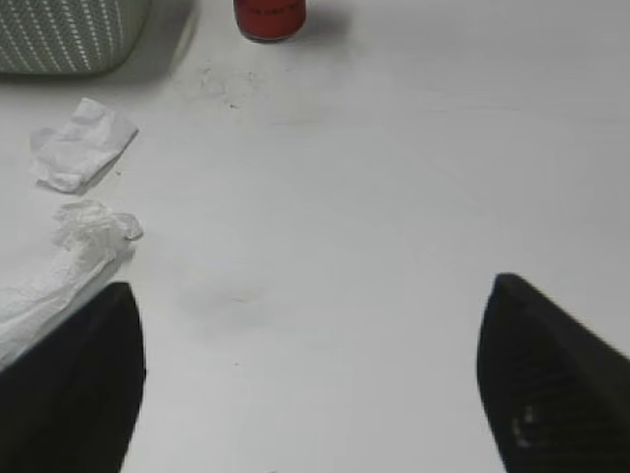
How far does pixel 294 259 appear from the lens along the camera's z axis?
38.2 centimetres

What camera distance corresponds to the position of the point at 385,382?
33.9 cm

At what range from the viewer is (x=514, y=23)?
0.504 meters

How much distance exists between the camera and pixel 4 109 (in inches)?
18.01

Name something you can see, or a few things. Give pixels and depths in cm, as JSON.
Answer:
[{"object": "long wad", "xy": [43, 287], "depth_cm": 35.2}]

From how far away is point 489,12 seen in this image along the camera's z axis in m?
0.513

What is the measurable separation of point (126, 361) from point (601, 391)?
73mm

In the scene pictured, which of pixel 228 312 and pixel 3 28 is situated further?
pixel 3 28

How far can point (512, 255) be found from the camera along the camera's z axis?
1.251 ft

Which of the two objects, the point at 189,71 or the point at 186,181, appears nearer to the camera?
the point at 186,181

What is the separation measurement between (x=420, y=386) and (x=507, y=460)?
0.230 meters

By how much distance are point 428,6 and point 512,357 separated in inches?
18.34

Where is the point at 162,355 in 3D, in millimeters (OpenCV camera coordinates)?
(-79, 62, 350)

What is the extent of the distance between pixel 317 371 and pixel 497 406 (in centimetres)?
23.5

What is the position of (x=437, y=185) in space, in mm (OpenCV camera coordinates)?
(77, -32, 412)

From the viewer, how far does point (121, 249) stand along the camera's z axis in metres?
0.389

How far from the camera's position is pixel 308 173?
420 mm
